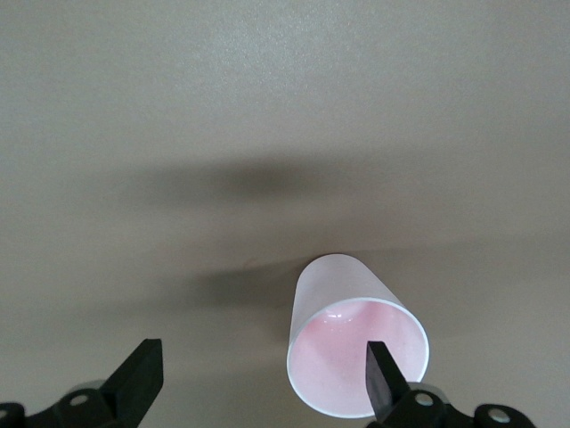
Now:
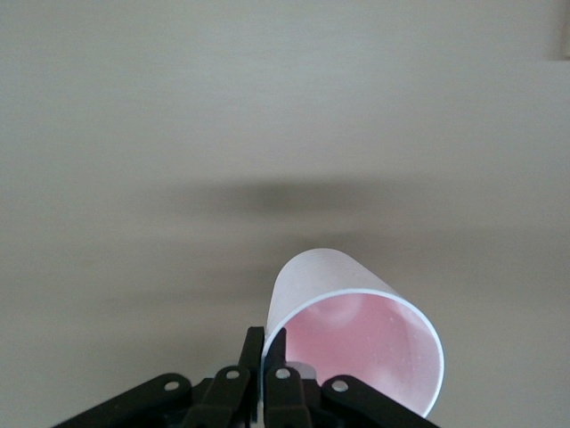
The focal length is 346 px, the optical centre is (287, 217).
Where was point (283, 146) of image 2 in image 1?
[530, 86]
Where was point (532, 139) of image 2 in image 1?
out of view
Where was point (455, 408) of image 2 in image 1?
out of view
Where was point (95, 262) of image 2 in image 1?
[270, 261]
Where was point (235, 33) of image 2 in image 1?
out of view
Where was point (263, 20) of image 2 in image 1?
out of view
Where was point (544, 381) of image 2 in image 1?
out of view
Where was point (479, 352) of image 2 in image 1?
out of view
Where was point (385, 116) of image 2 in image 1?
out of view
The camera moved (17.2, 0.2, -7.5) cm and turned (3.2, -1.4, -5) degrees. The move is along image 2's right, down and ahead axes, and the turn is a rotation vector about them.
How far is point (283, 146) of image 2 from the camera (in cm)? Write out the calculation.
In image 1: (530, 86)
Lens distortion: small
Without the rotation = (530, 86) rotated by (-3.2, 1.4, 5) degrees = (548, 127)
Shift in x = 548 - 283 = 265 px
Pixels from centre = 548 - 287 = 261 px
Depth = (focal length × move right - pixels from centre × move ahead) / shift = (346 × 17.2 - 261 × (-7.5)) / 265 = (5951.2 - (-1957.5)) / 265 = 7908.7 / 265 = 29.8 cm
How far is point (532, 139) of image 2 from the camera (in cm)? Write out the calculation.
In image 1: out of view, so can't triangulate
Depth by eye ≈ 29.3 cm
